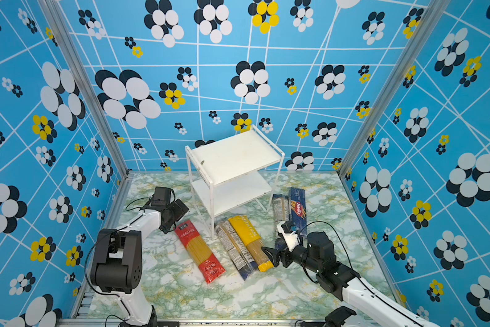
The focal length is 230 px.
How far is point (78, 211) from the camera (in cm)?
88.0
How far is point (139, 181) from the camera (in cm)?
118.9
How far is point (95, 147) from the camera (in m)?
0.998
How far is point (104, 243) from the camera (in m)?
0.498
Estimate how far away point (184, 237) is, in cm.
95.1
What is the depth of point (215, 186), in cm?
73.2
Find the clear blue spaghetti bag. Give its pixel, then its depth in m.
(228, 237), 0.942 m
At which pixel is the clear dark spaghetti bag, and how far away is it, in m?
(281, 203), 1.055 m
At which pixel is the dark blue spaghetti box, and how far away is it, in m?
(295, 194), 1.083 m
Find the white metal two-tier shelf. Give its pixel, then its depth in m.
(227, 172), 0.766 m
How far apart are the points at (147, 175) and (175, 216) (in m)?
0.438
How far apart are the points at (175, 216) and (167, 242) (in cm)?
16.4
